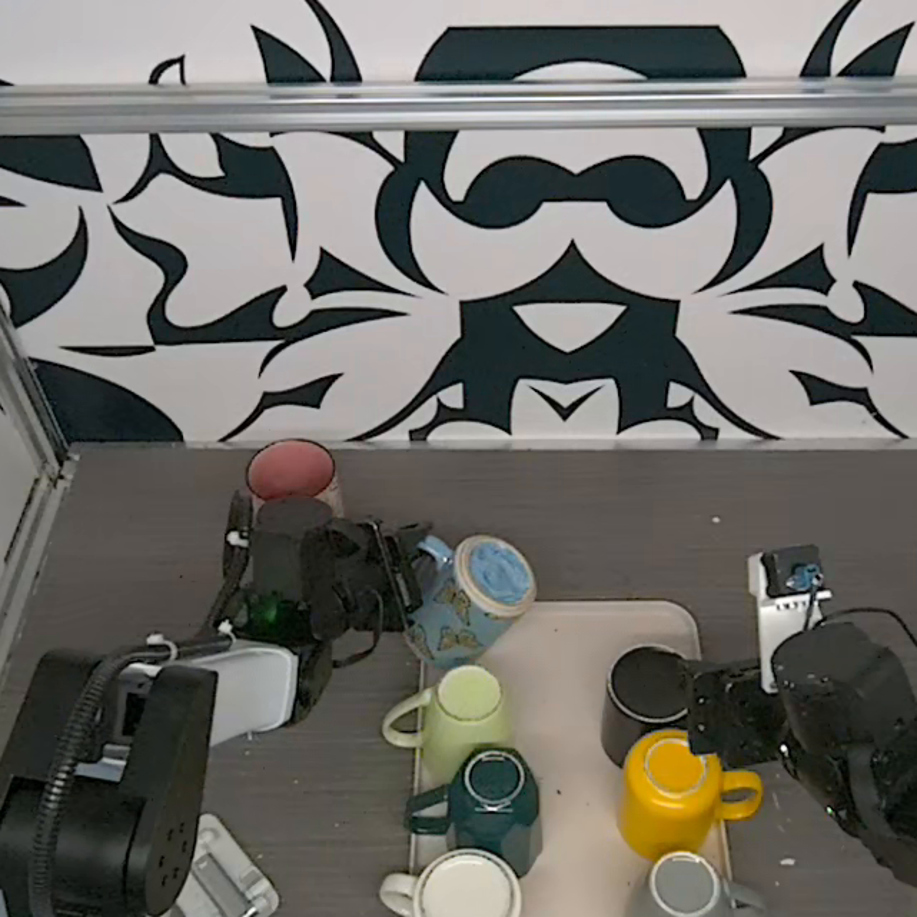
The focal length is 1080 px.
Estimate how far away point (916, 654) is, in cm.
70.2
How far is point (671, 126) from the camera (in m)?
0.996
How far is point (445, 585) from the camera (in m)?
0.960
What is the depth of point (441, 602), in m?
0.969
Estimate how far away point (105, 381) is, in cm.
120.6
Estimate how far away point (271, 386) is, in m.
1.214
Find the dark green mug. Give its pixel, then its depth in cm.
(492, 801), 83.7 cm
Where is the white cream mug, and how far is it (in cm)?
(462, 907), 81.5 cm
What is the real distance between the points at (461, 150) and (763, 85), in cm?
27.8
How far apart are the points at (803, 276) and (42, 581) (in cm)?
88.9
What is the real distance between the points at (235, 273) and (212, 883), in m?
0.604
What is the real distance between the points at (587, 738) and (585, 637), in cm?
11.0
